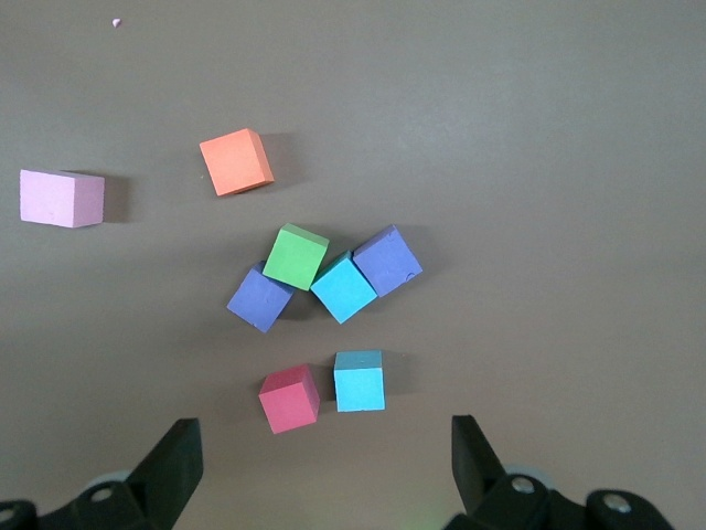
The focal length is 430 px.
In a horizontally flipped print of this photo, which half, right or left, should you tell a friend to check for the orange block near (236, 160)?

Right.

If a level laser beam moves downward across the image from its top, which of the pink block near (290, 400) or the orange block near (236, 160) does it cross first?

The orange block.

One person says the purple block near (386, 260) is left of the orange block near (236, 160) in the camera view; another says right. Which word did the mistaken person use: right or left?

Left.

